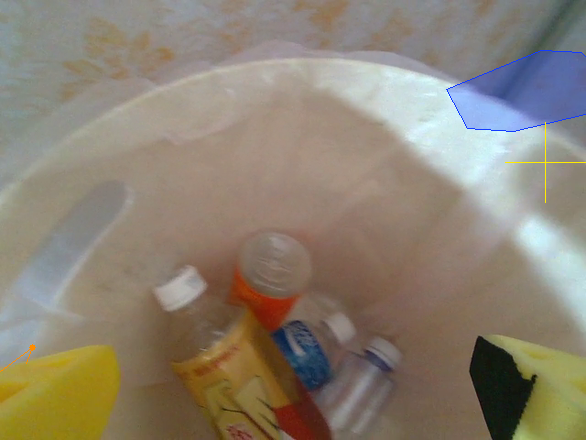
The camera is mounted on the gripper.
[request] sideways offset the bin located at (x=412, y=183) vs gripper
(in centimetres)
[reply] 7.0 right
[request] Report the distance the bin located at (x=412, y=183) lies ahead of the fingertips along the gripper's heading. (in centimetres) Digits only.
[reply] 13.2
